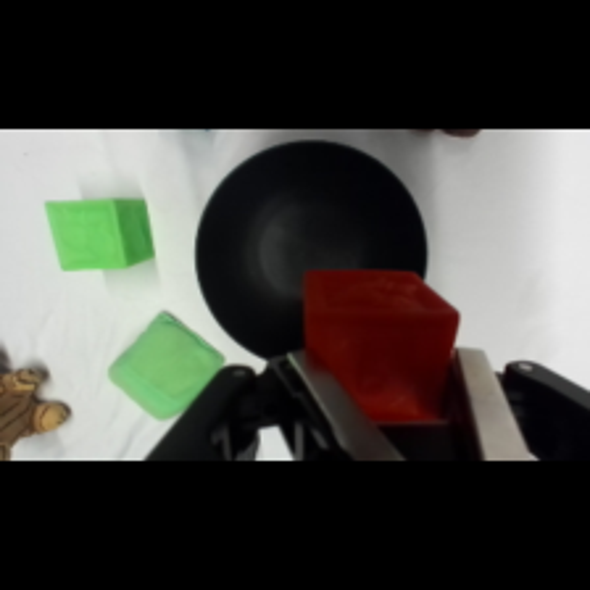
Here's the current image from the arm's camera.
How much distance separates the camera from pixel (570, 154)? Answer in m.
0.268 meters
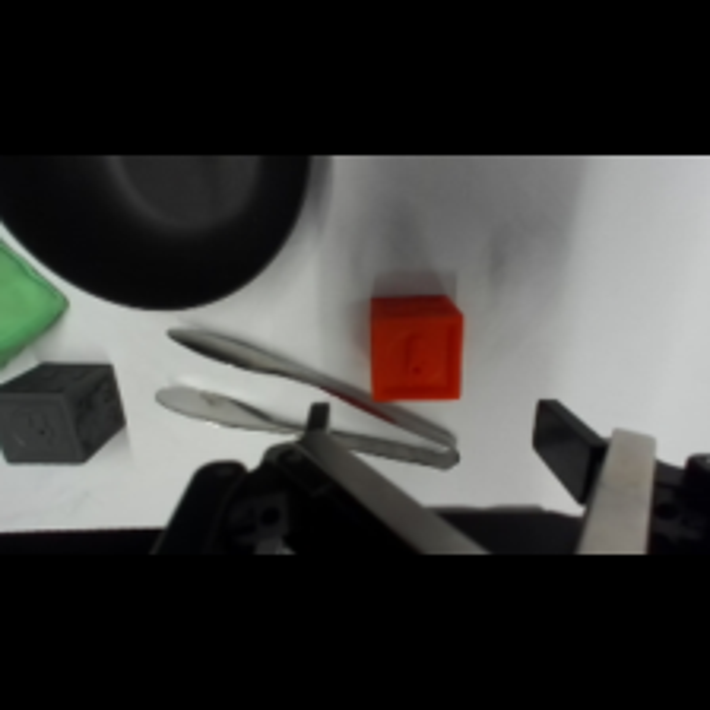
How much distance separates the camera from pixel (629, 204)? Answer in m.
0.245 meters
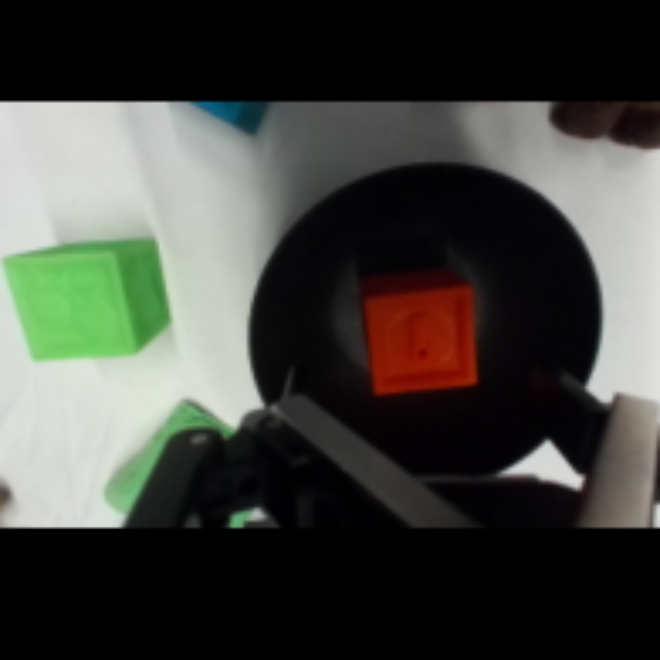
How much distance separates the camera from pixel (401, 258)? Answer in m.
0.249 meters
